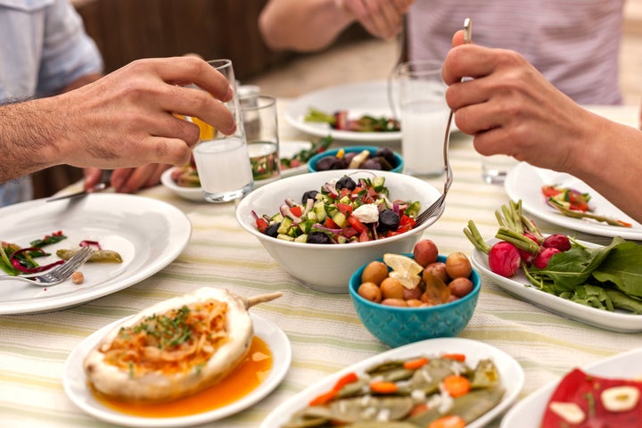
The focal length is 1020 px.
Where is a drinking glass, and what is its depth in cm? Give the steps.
Pixel: (224, 152)
Edges: (224, 201), (227, 60)
Apparent size = sqrt((227 - 224)^2 + (201 - 60)^2) = 141 px
Actual size: about 14.7 cm
Depth = focal length * actual size / apparent size = 1020 * 14.7 / 141 = 106.3 cm
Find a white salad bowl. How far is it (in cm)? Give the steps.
Pixel: (331, 256)
Edges: (245, 229), (436, 217)
Apparent size = sqrt((436 - 245)^2 + (229 - 217)^2) = 191 px
Actual size: about 17.8 cm
Depth = focal length * actual size / apparent size = 1020 * 17.8 / 191 = 95.1 cm
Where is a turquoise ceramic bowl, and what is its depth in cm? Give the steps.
Pixel: (414, 317)
Edges: (358, 316), (472, 314)
Apparent size = sqrt((472 - 358)^2 + (316 - 314)^2) = 114 px
Actual size: about 9.3 cm
Depth = focal length * actual size / apparent size = 1020 * 9.3 / 114 = 83.2 cm
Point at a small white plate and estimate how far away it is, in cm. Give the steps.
Pixel: (198, 191)
Edges: (169, 189), (310, 146)
Apparent size = sqrt((310 - 169)^2 + (189 - 146)^2) = 147 px
Actual size: about 17.9 cm
Depth = focal length * actual size / apparent size = 1020 * 17.9 / 147 = 124.2 cm
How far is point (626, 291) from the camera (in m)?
0.881
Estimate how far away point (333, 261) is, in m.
0.927
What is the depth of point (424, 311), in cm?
83.2
